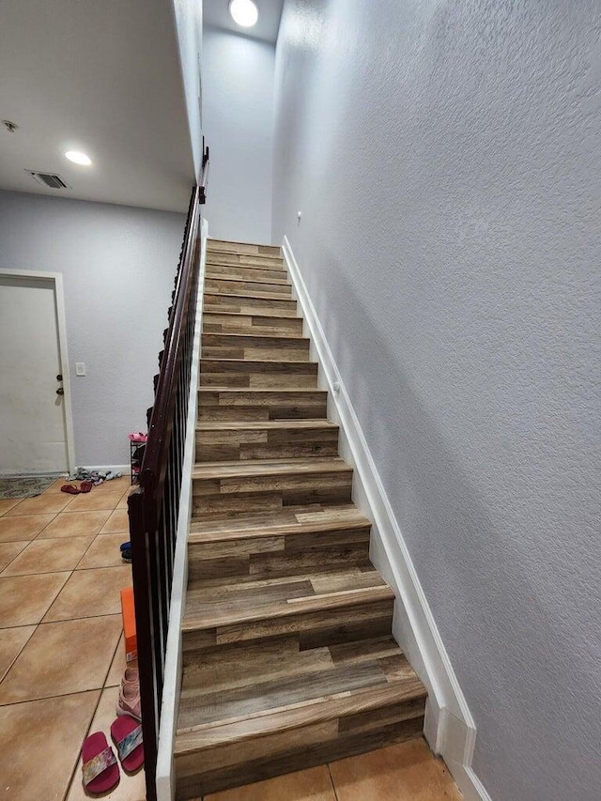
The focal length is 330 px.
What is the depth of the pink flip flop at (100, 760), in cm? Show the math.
Edge pixels: (98, 731), (102, 796)
Physical size ≈ 20.5 cm
Size in the image = √((102 - 98)² + (796 - 731)²) = 65 px
Distance from the camera = focal length · physical size / size in the image = 330 · 20.5 / 65 = 104.1 cm
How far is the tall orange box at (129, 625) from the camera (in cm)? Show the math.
Edge pixels: (126, 588), (131, 661)
Physical size ≈ 32.7 cm
Size in the image = √((131 - 126)² + (661 - 588)²) = 73 px
Distance from the camera = focal length · physical size / size in the image = 330 · 32.7 / 73 = 147.8 cm
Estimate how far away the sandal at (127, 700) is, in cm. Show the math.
Edge pixels: (137, 685), (137, 720)
Physical size ≈ 12.9 cm
Size in the image = 720 - 685 = 35 px
Distance from the camera = focal length · physical size / size in the image = 330 · 12.9 / 35 = 121.6 cm
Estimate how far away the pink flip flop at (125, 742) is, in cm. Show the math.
Edge pixels: (125, 715), (129, 775)
Physical size ≈ 20.3 cm
Size in the image = √((129 - 125)² + (775 - 715)²) = 60 px
Distance from the camera = focal length · physical size / size in the image = 330 · 20.3 / 60 = 111.7 cm
